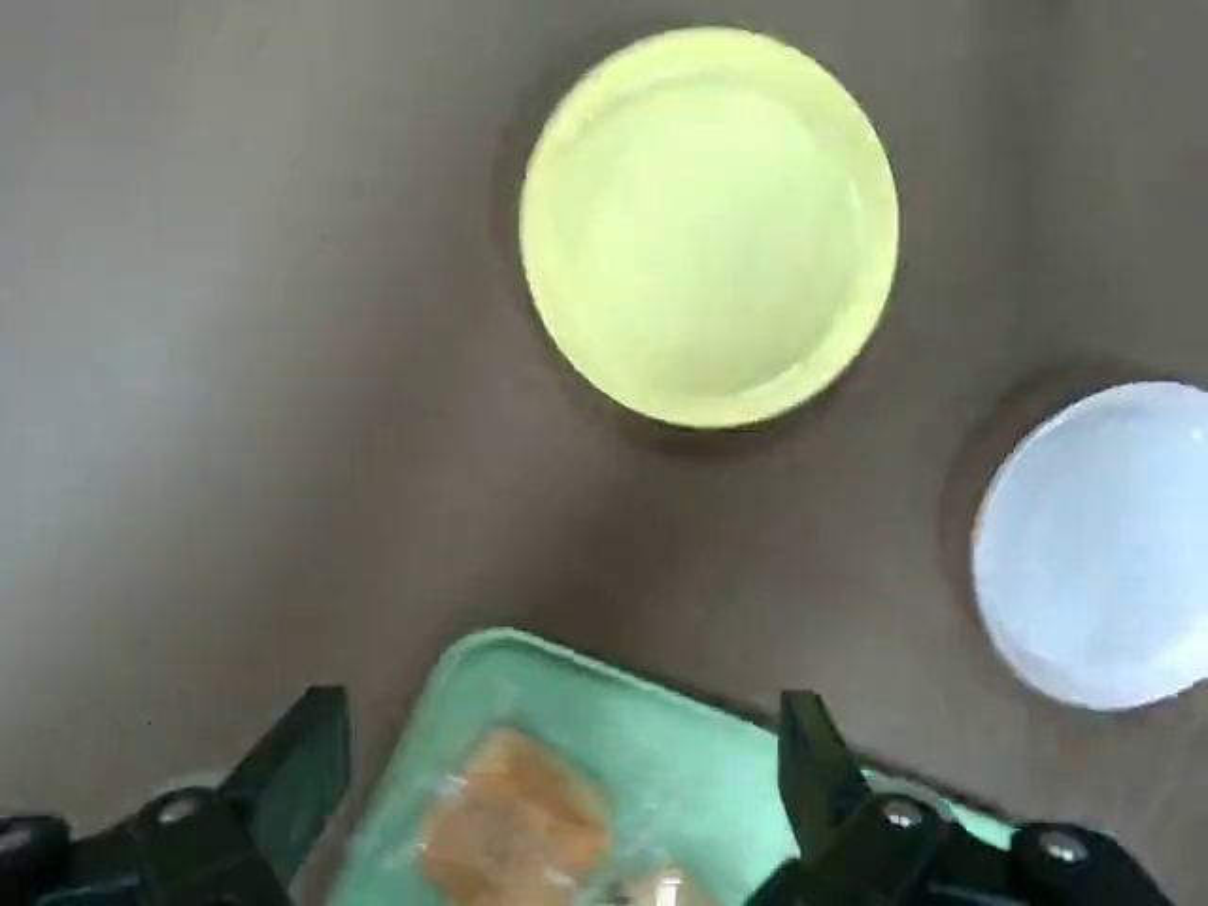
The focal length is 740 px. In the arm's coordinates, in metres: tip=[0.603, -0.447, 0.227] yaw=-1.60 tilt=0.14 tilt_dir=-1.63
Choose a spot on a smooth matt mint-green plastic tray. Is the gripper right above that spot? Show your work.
Smooth matt mint-green plastic tray: at (686, 772)
Going straight down, the gripper lands at: (536, 504)
Error right in the image: about 0.082 m
Error up in the image: about -0.155 m
Image right, in the arm's axes = (cos(yaw), sin(yaw)) = (cos(-1.60), sin(-1.60)) = (-0.029, -1.000)
Image up, in the arm's axes = (-sin(yaw), cos(yaw)) = (1.000, -0.029)
Move = error right * image right + error up * image up = 0.082 * (-0.029, -1.000) + (-0.155) * (1.000, -0.029) = (-0.157, -0.078) m
New position = tip + move = (0.603, -0.447) + (-0.157, -0.078) = (0.446, -0.525) m
Distance to move = sqrt((-0.157)^2 + (-0.078)^2) = 0.175 m
Lined up (within 0.02 m)? 0.175 >= 0.02, so no
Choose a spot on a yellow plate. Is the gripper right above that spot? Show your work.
Yellow plate: at (710, 199)
Going straight down, the gripper lands at: (536, 504)
Error right in the image: about 0.089 m
Error up in the image: about 0.153 m
Image right, in the arm's axes = (cos(yaw), sin(yaw)) = (cos(-1.60), sin(-1.60)) = (-0.029, -1.000)
Image up, in the arm's axes = (-sin(yaw), cos(yaw)) = (1.000, -0.029)
Move = error right * image right + error up * image up = 0.089 * (-0.029, -1.000) + 0.153 * (1.000, -0.029) = (0.150, -0.093) m
New position = tip + move = (0.603, -0.447) + (0.150, -0.093) = (0.753, -0.540) m
Distance to move = sqrt(0.150^2 + (-0.093)^2) = 0.176 m
Lined up (within 0.02 m)? 0.176 >= 0.02, so no
